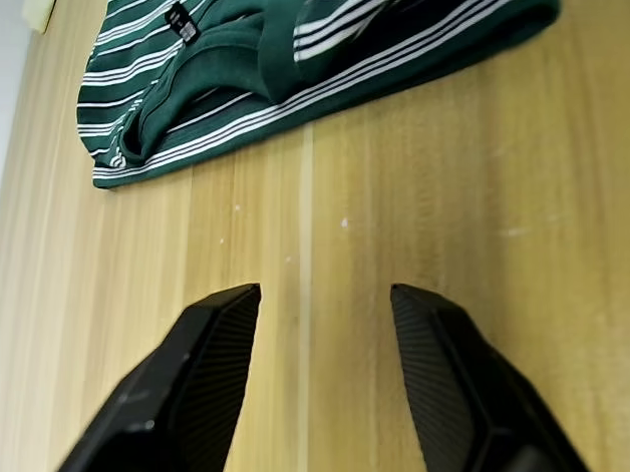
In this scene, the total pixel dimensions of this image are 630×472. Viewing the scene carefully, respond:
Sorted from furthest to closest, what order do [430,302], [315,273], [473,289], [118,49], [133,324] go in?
[118,49] > [133,324] > [315,273] > [473,289] > [430,302]

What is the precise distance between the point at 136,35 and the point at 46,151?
25.0cm

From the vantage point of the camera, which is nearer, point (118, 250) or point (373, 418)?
point (373, 418)

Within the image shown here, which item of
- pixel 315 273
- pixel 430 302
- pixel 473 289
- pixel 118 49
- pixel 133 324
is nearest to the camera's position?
pixel 430 302

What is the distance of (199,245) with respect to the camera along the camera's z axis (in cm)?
18.8

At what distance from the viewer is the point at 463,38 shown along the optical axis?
4.42 inches

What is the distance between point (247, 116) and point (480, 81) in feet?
0.376

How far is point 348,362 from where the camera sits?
4.86 inches

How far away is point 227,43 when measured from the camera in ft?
0.554

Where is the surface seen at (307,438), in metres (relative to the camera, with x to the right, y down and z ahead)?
(-0.003, 0.088, 0.127)

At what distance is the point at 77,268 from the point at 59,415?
128 mm

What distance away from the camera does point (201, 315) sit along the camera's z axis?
7.0 centimetres

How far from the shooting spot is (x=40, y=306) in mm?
318

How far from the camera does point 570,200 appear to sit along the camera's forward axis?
0.309 feet

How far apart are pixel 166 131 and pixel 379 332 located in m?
0.193

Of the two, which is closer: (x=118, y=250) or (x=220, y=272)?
(x=220, y=272)

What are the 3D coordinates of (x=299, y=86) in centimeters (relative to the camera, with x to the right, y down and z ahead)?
(-0.7, -7.1, 15.0)

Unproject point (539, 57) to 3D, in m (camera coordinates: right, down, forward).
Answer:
(0.075, -0.059, 0.104)

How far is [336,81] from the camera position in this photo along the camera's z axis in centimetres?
13.9

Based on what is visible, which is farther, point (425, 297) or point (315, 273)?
point (315, 273)

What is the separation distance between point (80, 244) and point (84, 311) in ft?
0.216

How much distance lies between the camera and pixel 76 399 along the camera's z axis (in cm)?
23.9
